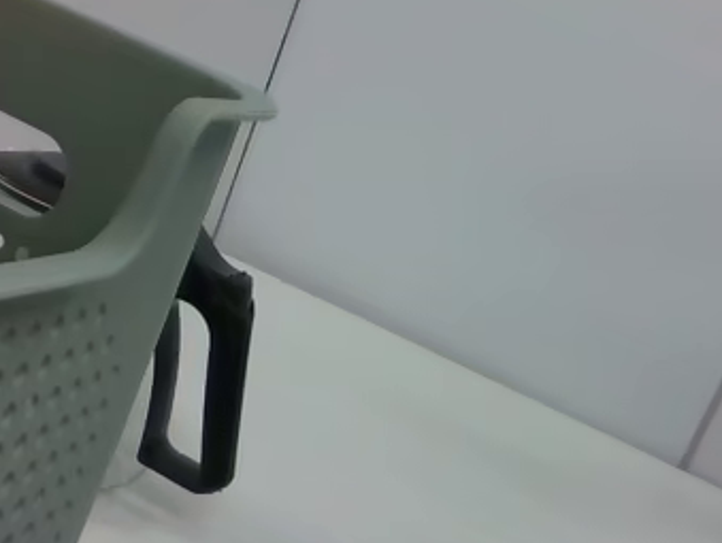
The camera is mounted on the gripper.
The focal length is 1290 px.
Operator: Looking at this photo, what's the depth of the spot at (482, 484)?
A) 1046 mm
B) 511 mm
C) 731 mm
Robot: C) 731 mm
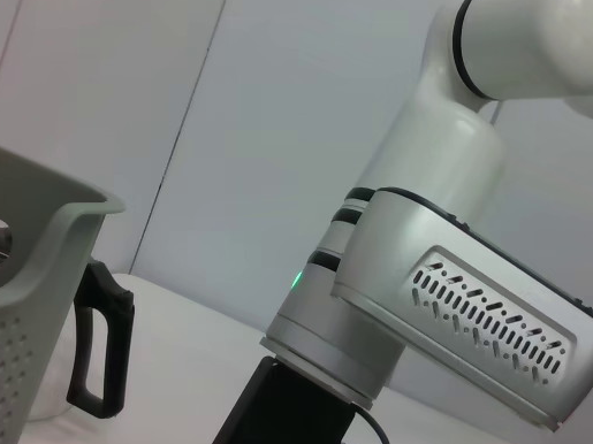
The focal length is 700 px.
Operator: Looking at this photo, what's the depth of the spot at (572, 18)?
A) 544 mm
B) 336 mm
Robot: B) 336 mm
